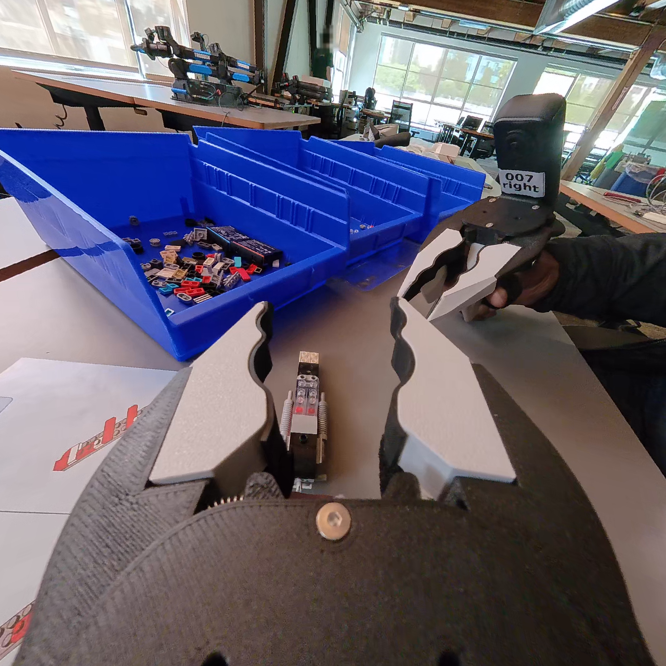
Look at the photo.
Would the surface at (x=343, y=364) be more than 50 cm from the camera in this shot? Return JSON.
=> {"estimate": false}
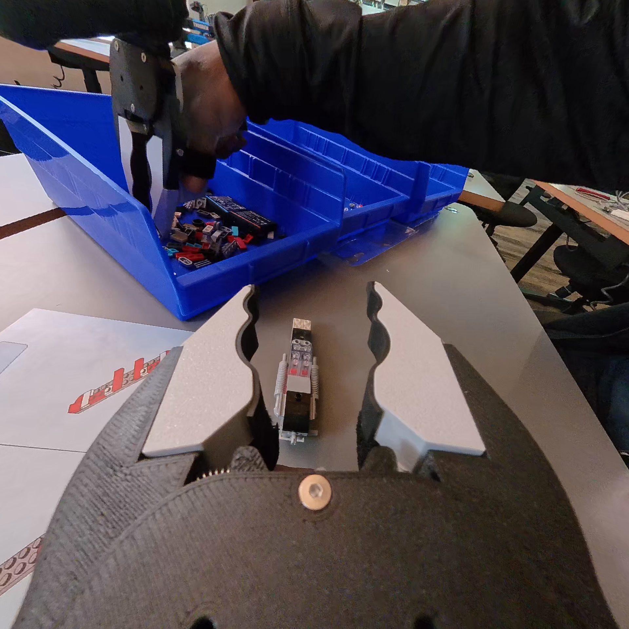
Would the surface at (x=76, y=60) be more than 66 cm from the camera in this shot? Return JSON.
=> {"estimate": true}
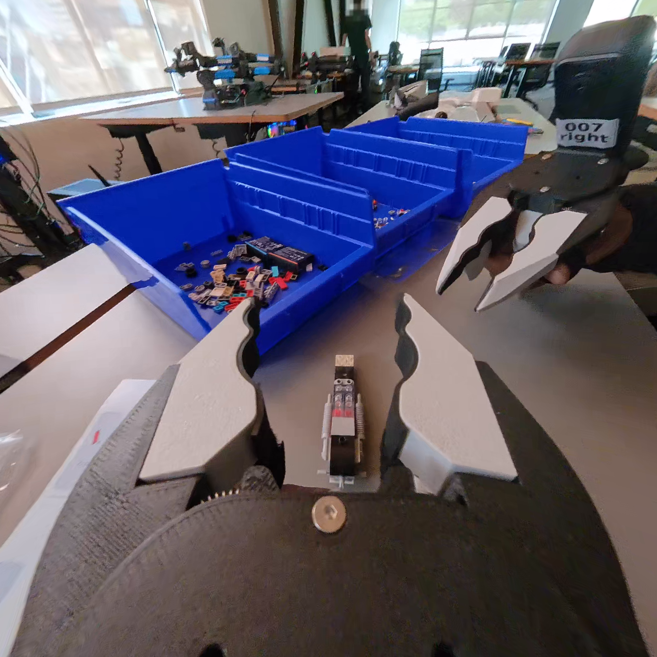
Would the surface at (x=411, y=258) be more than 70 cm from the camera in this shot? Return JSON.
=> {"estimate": false}
